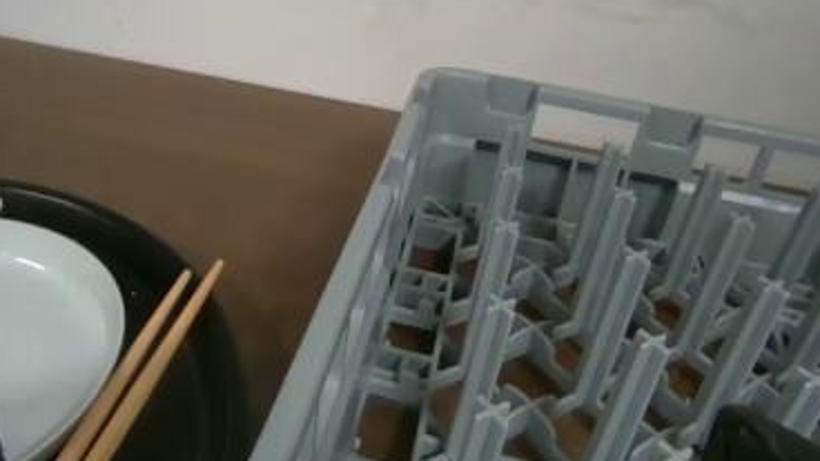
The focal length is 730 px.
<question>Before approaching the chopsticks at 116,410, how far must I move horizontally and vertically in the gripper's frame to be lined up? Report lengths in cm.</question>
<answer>left: 9.0, down: 13.5</answer>
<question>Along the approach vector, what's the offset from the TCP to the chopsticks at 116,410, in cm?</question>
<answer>15.0</answer>
